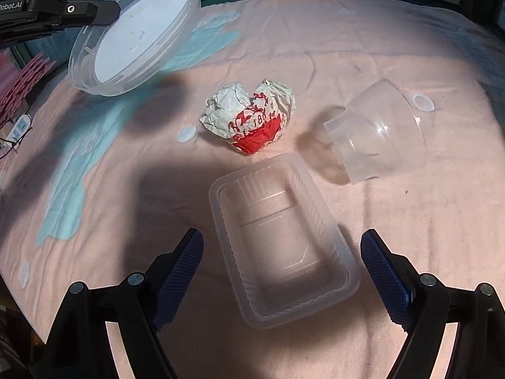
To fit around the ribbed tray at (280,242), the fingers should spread 7.3 cm.
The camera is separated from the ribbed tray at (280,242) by 13.5 cm.
